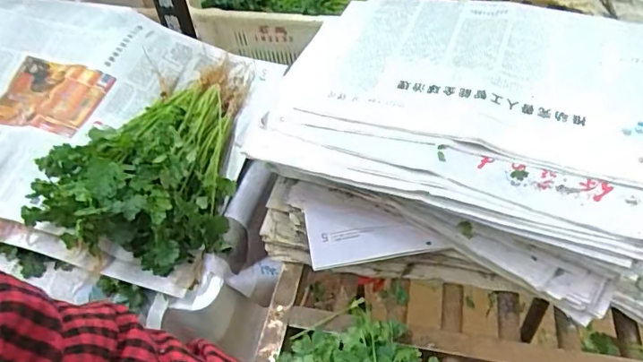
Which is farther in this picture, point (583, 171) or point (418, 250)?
point (418, 250)

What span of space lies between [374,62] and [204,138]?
0.799 feet

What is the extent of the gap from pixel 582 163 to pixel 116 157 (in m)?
0.490

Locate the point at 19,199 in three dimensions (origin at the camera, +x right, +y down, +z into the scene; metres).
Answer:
(-0.352, 0.021, 0.589)

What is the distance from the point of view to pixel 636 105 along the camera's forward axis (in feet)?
1.732

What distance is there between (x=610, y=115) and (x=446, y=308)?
0.871 ft

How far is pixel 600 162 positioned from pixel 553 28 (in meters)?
0.212

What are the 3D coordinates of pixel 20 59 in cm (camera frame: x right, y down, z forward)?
(-42.8, -17.3, 71.8)

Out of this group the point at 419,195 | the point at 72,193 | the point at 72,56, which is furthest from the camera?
the point at 72,56

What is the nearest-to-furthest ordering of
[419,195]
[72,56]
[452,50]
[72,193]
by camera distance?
[419,195] < [72,193] < [452,50] < [72,56]

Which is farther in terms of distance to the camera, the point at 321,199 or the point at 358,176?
the point at 321,199

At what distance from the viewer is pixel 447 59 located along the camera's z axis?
0.587 metres

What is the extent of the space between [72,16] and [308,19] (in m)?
0.461

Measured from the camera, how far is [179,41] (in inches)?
30.22

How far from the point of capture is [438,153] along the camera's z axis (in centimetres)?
49.6

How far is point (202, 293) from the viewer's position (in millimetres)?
577

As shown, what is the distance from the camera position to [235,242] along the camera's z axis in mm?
621

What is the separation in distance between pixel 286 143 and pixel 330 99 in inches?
2.90

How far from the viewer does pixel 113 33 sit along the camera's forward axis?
0.741m

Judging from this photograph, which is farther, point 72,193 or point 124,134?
point 124,134

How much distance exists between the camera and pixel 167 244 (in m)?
0.551

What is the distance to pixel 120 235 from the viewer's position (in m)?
0.558

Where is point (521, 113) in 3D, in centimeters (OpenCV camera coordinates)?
(21.0, -7.1, 53.0)
